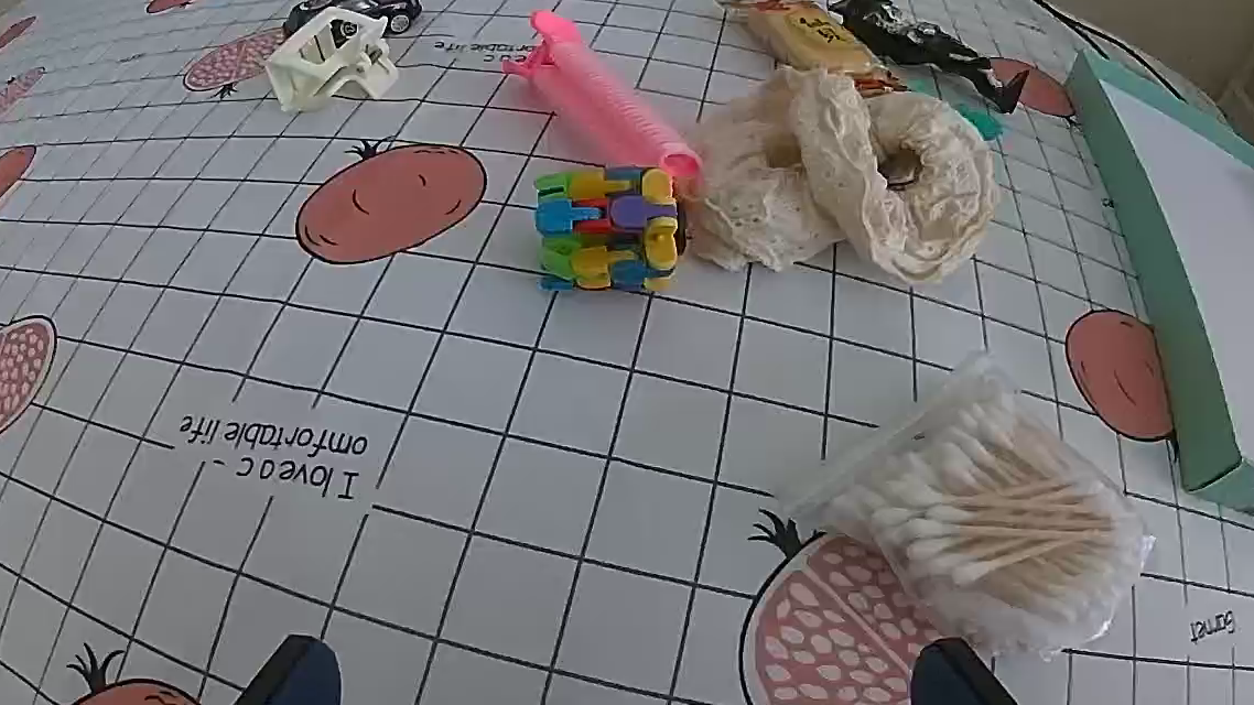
Sweeping your gaze from the left side of the picture, which of the black toy car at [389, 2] or the multicoloured block toy would you notice earlier?
The black toy car.

In a depth visualization where nearer surfaces are drawn brighter, which would appear darker, the black toy car or the multicoloured block toy?
The black toy car.

A sideways reach starts at the black toy car and ends at the multicoloured block toy. Which image direction is that, left or right?
Right.

Were the two exactly the same model, which would appear tinier in this gripper's view, the black toy car or the multicoloured block toy?
The black toy car.

Which is nearer to bumping into the top border of the picture: the multicoloured block toy or the black toy car?
The black toy car.

Scanning the photo from top to bottom, do you reach the black toy car after the multicoloured block toy?
No.

